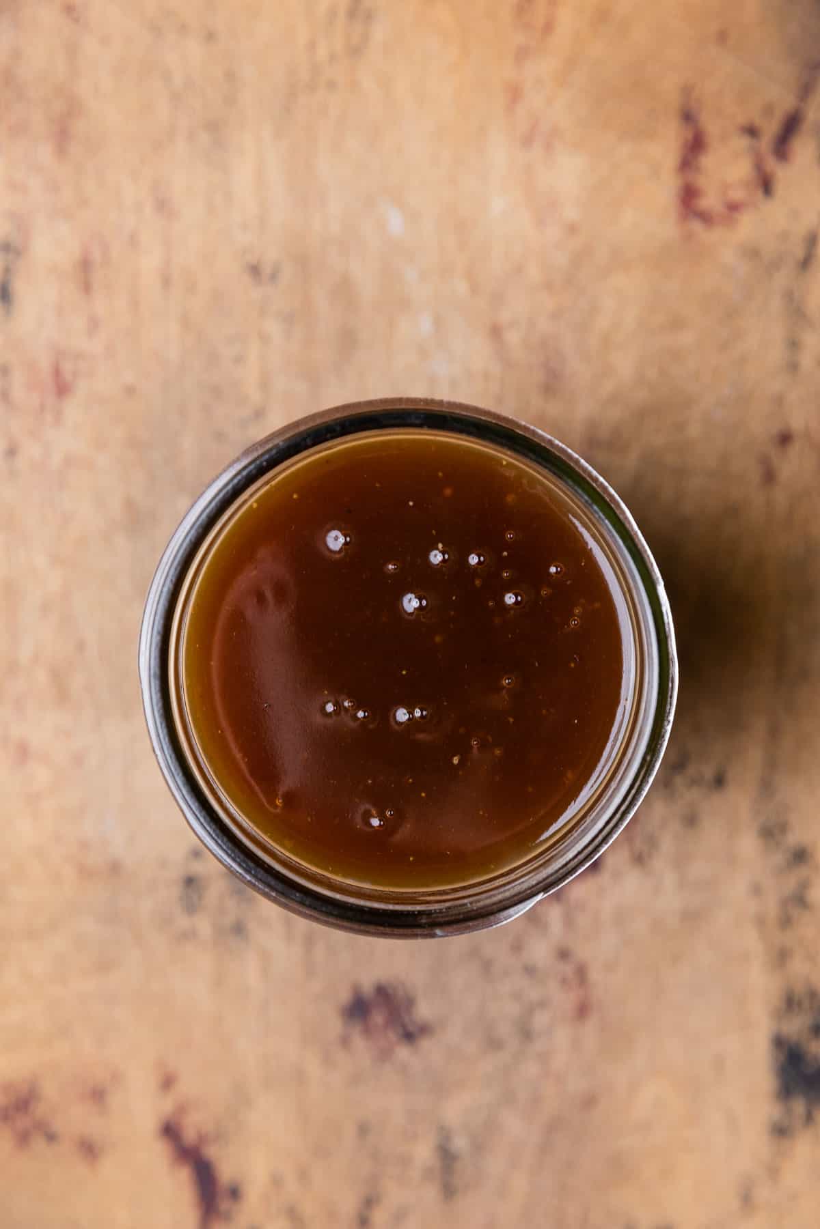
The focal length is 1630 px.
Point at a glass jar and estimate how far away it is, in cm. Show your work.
Location: (434, 900)
Edges: (143, 689), (674, 682)
Size in pixels = sqrt((674 - 143)^2 + (689 - 682)^2) = 531 px
Physical size: about 8.3 cm
Depth = focal length * physical size / size in pixels = 1630 * 8.3 / 531 = 25.5 cm
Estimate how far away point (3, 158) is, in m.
0.278
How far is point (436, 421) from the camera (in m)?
0.253
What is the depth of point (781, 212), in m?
0.276
